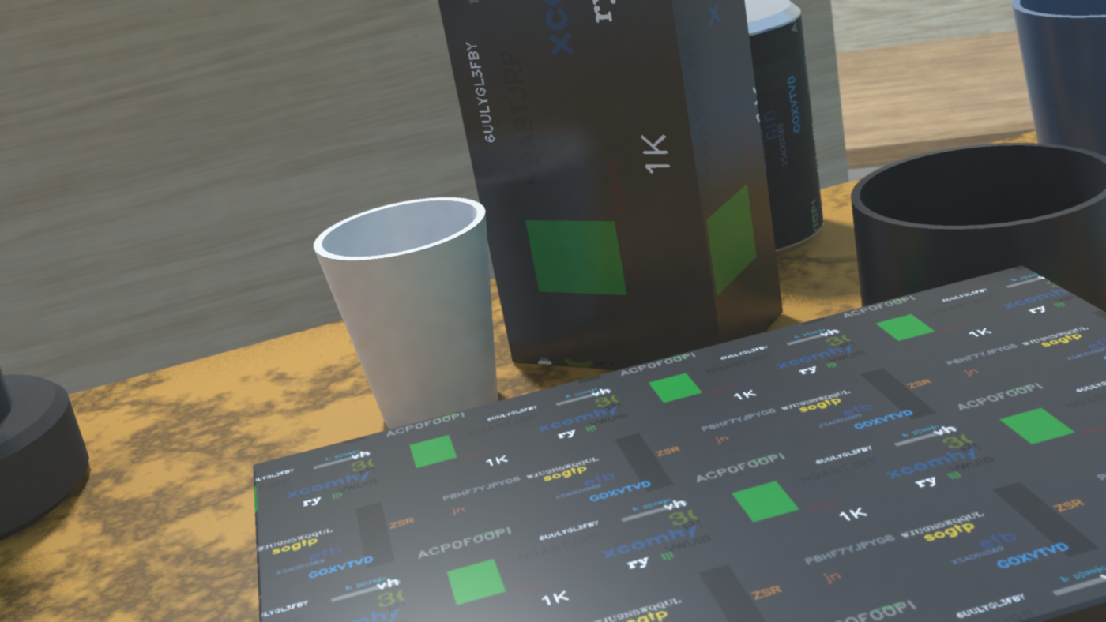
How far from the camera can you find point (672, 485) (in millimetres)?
322

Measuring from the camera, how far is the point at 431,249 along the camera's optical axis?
0.493 metres

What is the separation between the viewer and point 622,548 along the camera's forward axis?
0.301 metres

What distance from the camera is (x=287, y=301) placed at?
938 millimetres

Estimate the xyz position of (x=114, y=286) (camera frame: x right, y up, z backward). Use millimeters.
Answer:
(-288, 16, -900)

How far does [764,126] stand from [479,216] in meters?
0.162

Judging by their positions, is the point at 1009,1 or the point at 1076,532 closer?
the point at 1076,532

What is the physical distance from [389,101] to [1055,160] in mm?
529

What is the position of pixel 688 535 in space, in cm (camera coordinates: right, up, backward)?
(3.0, -4.9, -30.1)

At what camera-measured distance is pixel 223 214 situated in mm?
906

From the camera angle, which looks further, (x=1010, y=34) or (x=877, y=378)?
(x=1010, y=34)

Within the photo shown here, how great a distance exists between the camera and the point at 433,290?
500 mm

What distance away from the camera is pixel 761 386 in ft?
1.188

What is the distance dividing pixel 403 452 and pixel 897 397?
0.128 meters

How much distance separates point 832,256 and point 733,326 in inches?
4.50

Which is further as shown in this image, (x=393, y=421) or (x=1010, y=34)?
(x=1010, y=34)

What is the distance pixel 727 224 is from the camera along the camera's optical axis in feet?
1.716
